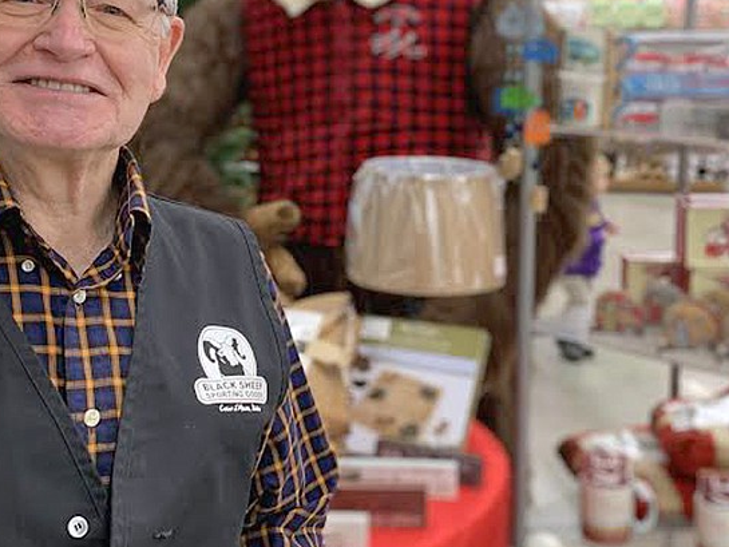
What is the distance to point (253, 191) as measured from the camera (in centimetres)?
299

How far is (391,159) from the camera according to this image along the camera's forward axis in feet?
7.02

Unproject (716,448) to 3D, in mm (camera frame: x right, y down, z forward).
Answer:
(821, 407, 2811)

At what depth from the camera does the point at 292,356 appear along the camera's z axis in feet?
3.32

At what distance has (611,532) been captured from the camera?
8.66 feet

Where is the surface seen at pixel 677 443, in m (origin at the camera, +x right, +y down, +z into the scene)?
(0.74, 0.40, 2.85)

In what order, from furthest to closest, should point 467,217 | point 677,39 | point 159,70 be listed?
point 677,39
point 467,217
point 159,70

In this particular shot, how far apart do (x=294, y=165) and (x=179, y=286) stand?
1.67 metres

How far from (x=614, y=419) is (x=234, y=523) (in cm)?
428

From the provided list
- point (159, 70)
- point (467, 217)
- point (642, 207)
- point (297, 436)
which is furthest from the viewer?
point (642, 207)

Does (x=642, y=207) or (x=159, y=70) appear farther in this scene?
(x=642, y=207)

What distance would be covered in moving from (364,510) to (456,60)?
110cm

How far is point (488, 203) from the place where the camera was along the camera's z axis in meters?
2.02

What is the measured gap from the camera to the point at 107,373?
2.78 feet

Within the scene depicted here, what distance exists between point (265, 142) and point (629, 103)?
796 mm

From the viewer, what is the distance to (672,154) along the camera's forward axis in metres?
2.89

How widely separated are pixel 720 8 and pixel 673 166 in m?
2.30

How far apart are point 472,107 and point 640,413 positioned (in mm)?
2831

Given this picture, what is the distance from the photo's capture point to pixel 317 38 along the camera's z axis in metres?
2.54

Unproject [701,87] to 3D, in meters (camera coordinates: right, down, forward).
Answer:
(0.67, -0.37, 2.35)

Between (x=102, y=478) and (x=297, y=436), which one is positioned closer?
(x=102, y=478)

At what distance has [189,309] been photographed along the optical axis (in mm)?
908
